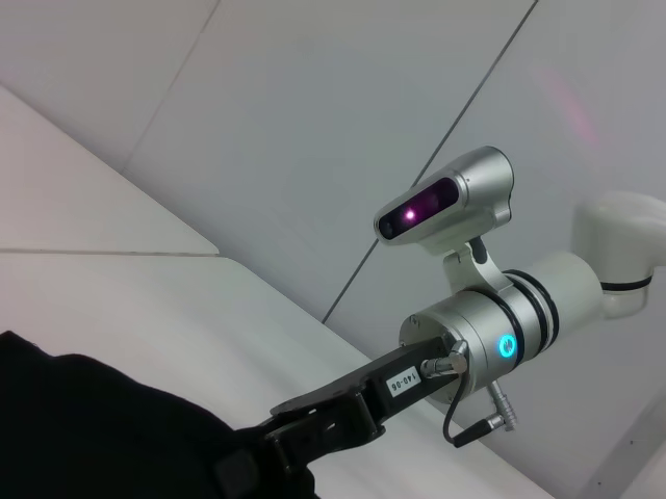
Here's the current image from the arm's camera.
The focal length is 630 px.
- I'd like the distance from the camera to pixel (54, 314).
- 18.4 inches
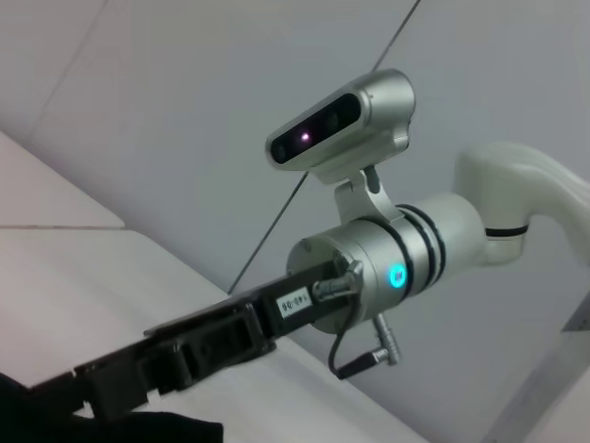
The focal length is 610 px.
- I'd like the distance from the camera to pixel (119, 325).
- 21.9 inches
